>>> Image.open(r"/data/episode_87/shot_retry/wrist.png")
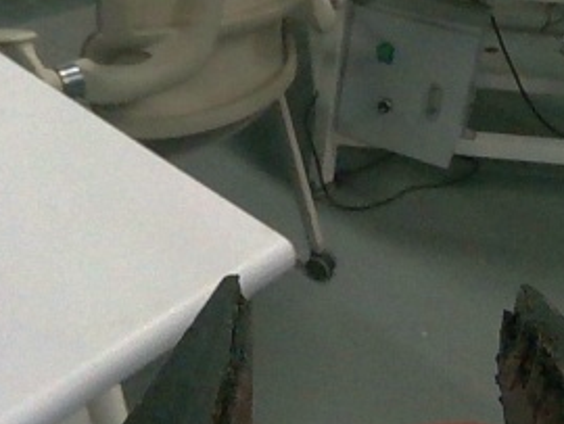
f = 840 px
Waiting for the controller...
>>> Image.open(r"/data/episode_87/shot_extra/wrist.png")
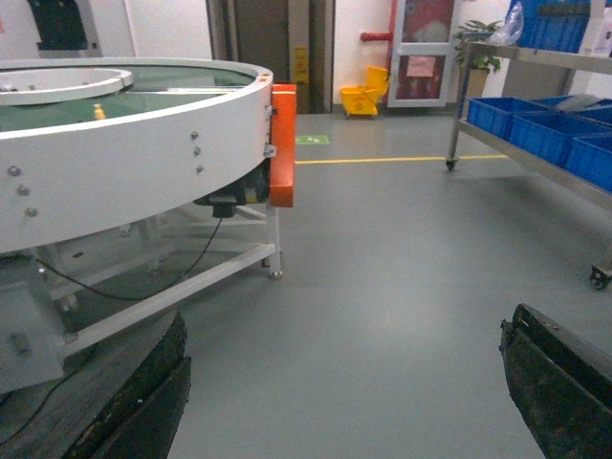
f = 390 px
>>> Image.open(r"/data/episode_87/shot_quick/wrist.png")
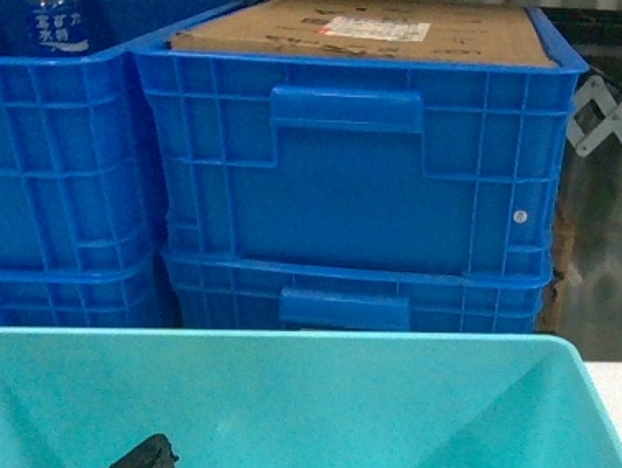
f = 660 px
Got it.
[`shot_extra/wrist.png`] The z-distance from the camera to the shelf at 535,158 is 2.03 meters.
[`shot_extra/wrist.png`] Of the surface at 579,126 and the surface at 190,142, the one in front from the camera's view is the surface at 190,142.
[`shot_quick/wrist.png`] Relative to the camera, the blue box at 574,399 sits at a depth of 0.30 meters.
